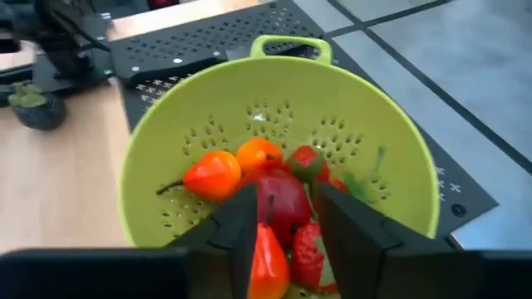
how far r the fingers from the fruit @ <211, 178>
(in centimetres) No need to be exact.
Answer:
7 cm.
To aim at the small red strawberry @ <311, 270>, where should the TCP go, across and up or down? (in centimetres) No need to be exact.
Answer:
1 cm right and 4 cm down.
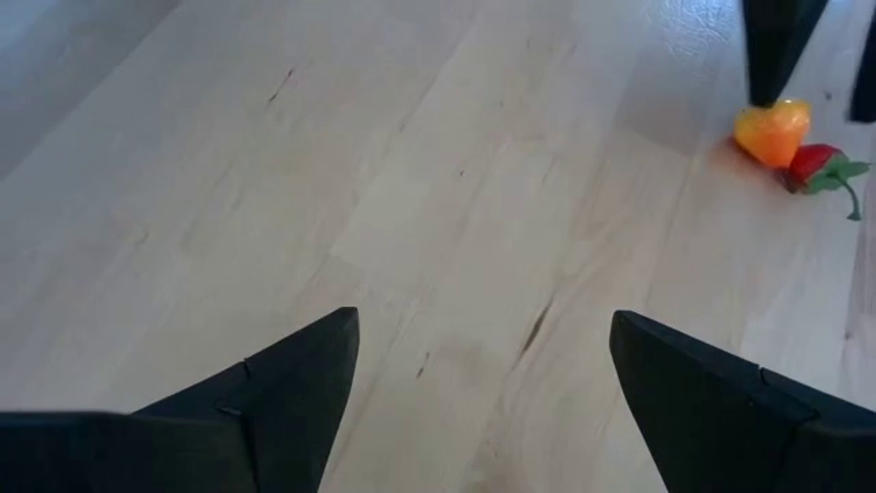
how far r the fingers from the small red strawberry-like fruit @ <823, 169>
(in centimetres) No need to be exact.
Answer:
22 cm.
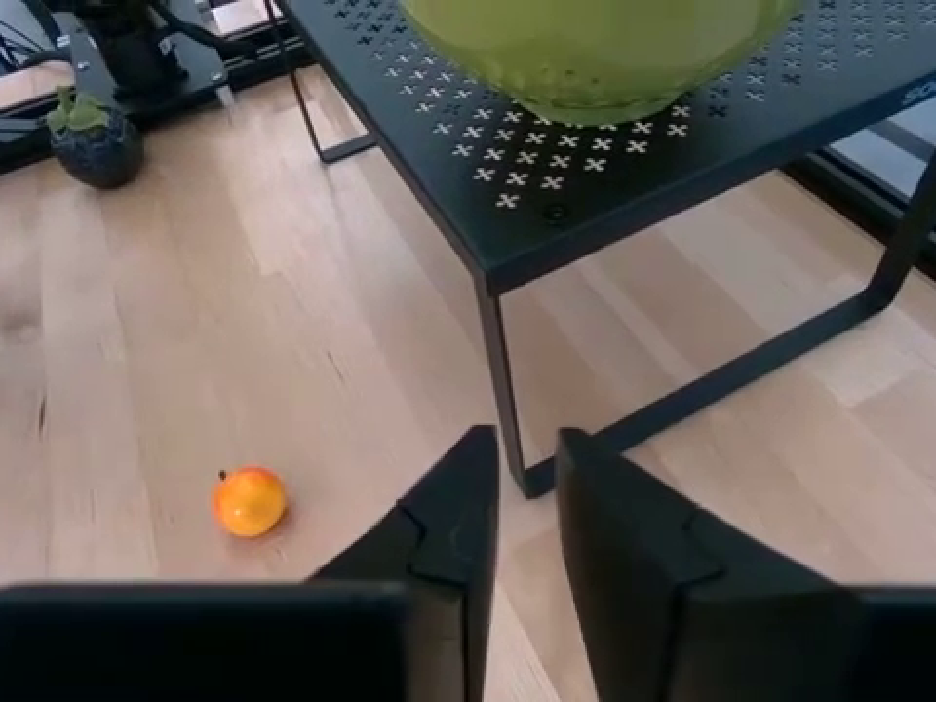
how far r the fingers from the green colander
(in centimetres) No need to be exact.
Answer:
11 cm.
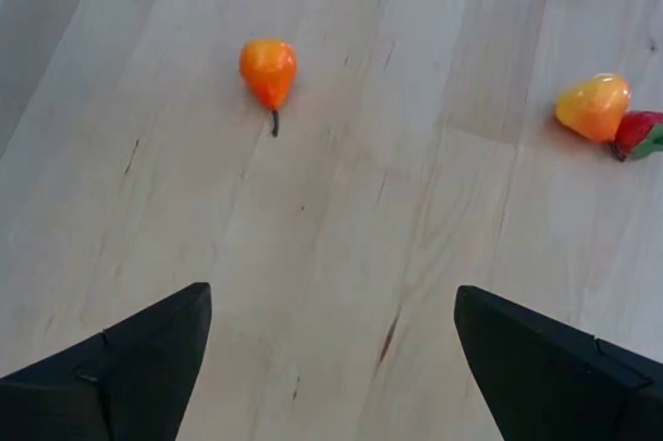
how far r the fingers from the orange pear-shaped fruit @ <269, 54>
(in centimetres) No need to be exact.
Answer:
16 cm.
